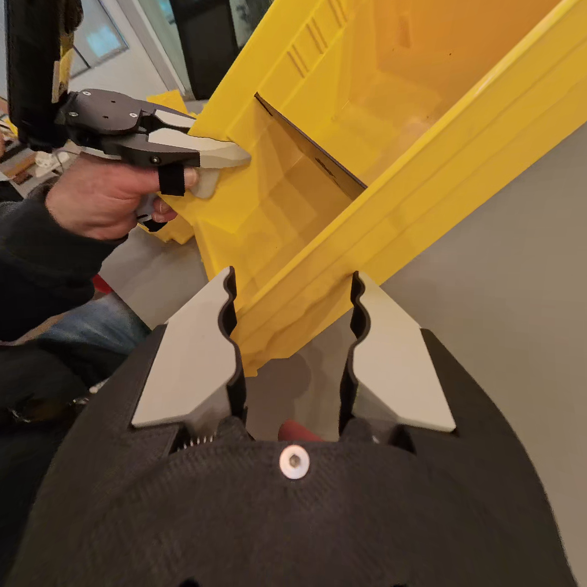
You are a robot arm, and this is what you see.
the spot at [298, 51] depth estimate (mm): 216
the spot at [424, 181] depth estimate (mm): 111
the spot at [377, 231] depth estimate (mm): 124
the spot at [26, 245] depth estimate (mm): 241
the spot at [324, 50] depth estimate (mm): 221
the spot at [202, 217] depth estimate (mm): 279
